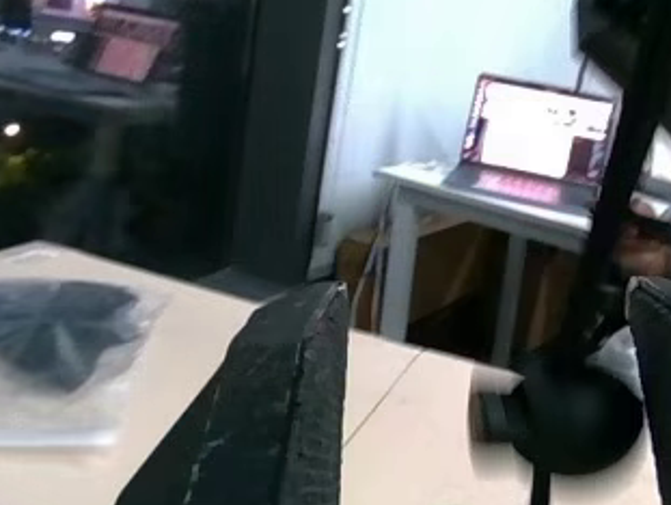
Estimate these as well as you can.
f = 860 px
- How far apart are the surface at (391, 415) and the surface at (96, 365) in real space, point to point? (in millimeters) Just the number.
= 213
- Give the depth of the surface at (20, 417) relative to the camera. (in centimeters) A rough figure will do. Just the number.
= 54
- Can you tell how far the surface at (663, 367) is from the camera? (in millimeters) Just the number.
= 92
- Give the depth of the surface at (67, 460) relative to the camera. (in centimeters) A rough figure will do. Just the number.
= 51
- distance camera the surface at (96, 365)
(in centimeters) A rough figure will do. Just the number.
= 62
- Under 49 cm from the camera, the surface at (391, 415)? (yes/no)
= no
